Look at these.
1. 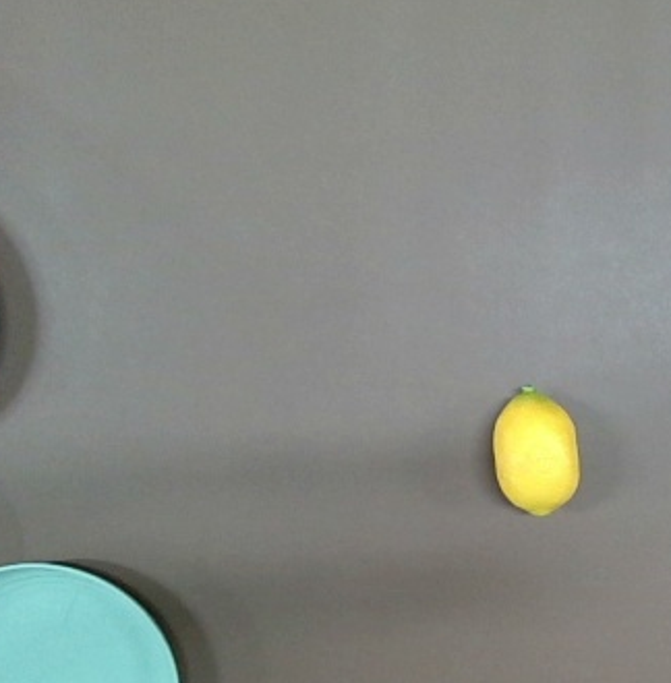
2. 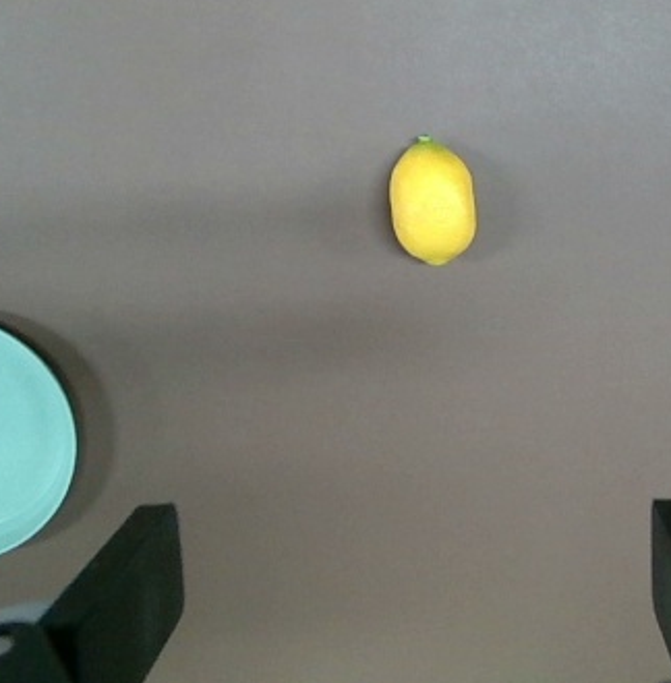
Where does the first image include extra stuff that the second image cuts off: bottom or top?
top
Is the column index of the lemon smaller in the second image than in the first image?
yes
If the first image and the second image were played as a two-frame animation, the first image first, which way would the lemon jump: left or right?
left
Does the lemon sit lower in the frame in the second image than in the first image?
no
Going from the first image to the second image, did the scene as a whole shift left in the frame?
yes
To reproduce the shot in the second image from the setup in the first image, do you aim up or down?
down
